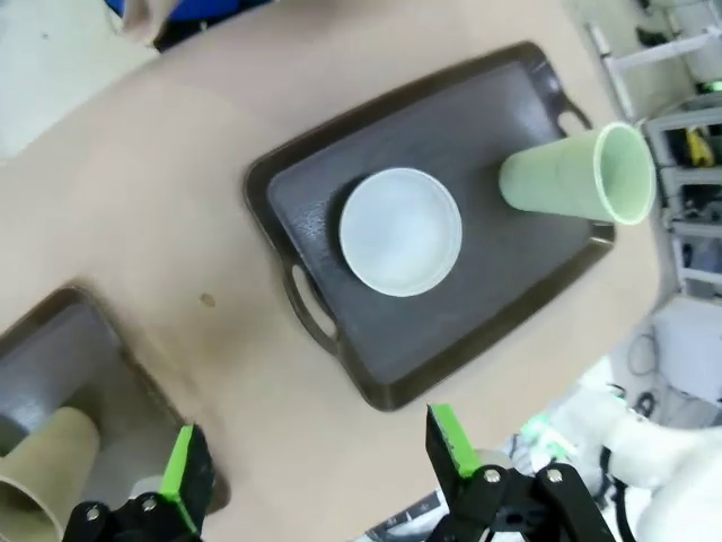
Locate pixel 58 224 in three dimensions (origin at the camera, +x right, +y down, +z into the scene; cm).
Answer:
(-29.3, -5.5, 33.2)

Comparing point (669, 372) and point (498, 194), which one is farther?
point (669, 372)

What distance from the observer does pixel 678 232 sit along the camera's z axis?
1614 millimetres

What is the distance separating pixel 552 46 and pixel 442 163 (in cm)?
25.2

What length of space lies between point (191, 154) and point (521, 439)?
70.8 cm

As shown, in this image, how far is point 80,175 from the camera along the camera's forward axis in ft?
1.09

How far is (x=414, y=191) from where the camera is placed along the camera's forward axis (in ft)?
1.23

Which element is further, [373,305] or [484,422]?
[484,422]

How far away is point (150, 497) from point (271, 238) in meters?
0.29

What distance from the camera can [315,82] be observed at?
1.236 feet

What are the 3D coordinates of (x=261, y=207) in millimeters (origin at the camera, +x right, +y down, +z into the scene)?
(-83, -66, 365)

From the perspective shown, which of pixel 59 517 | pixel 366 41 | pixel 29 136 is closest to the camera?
pixel 59 517

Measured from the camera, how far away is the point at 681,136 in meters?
1.41

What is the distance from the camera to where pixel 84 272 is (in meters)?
0.35

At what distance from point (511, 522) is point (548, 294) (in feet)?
1.36

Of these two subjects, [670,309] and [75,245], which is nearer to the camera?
[75,245]

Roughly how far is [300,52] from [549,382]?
19.96 inches

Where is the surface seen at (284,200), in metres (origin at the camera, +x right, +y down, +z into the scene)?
(-0.064, -0.076, 0.383)

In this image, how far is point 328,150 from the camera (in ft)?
1.27

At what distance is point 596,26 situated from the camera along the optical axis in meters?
1.43

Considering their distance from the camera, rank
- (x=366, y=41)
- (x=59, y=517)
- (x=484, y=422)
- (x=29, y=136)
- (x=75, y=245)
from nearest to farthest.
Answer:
(x=59, y=517) < (x=75, y=245) < (x=366, y=41) < (x=484, y=422) < (x=29, y=136)

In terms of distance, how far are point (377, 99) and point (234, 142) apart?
14.3 centimetres

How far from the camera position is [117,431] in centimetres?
37.1
